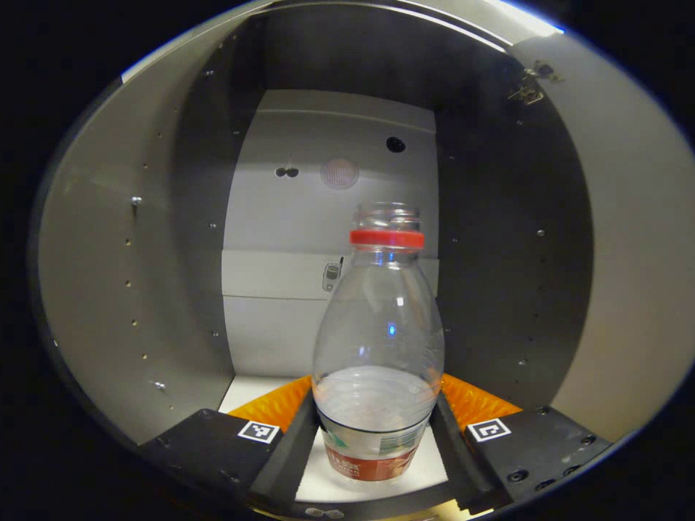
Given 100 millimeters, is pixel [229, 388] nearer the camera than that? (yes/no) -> no
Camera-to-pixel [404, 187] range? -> 371 millimeters
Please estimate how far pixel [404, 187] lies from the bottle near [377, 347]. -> 353 millimeters
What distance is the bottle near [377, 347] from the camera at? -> 79 millimeters
